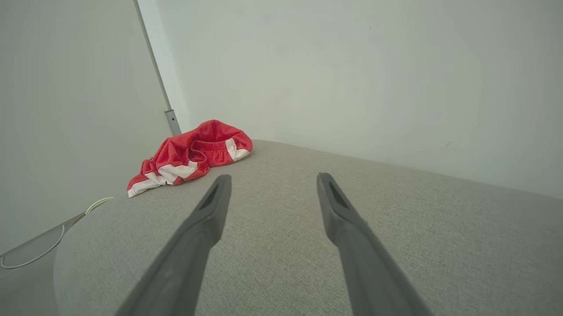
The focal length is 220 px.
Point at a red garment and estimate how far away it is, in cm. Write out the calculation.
Location: (193, 156)
Edges: (130, 180), (243, 132)
Span in pixels = sqrt((243 - 130)^2 + (180 - 132)^2) = 123 px
True span: about 24.5 cm
Depth = focal length * true span / span in pixels = 220 * 24.5 / 123 = 43.8 cm
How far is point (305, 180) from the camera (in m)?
0.350
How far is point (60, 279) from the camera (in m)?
0.260
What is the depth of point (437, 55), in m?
0.401
